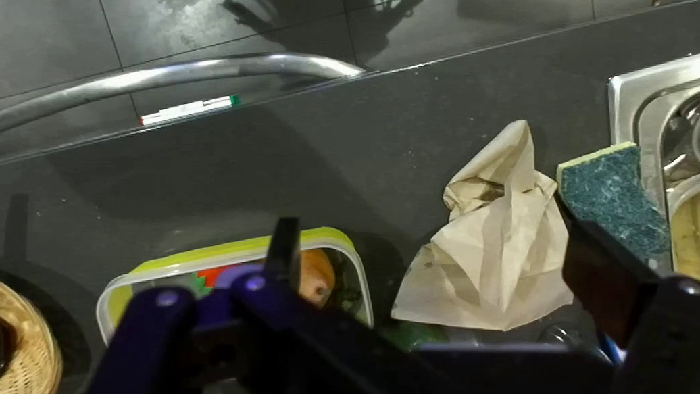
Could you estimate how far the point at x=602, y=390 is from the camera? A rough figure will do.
Looks like 9 cm.

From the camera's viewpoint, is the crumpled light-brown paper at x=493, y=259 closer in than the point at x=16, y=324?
yes

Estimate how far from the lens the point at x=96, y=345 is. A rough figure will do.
The camera is 52 cm from the point at x=96, y=345.

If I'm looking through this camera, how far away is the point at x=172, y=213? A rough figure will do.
I'd estimate 48 cm.

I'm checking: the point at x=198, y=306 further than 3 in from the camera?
yes

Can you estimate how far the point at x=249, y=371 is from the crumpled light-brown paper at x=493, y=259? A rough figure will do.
It's about 33 cm.

